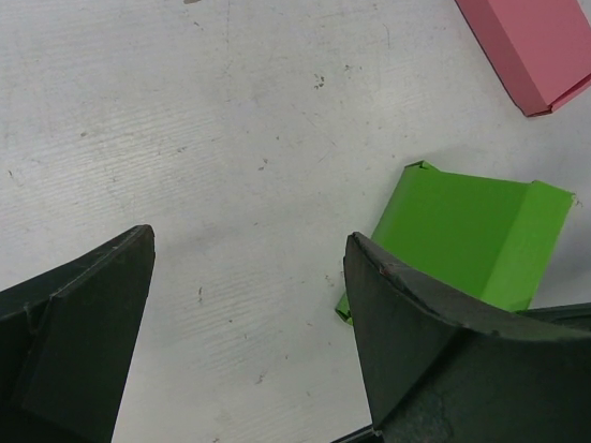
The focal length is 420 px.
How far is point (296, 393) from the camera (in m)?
0.309
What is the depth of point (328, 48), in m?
0.326
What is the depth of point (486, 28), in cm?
34.3
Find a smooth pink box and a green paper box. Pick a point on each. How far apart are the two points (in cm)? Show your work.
Smooth pink box: at (519, 8), depth ~ 33.8 cm
Green paper box: at (482, 234), depth ~ 24.8 cm
Difference across the image ~ 19.1 cm
Depth difference = 33.8 - 24.8 = 9.0 cm
Distance = sqrt(difference across the image**2 + depth difference**2) = sqrt(19.1**2 + 9.0**2) = 21.1 cm
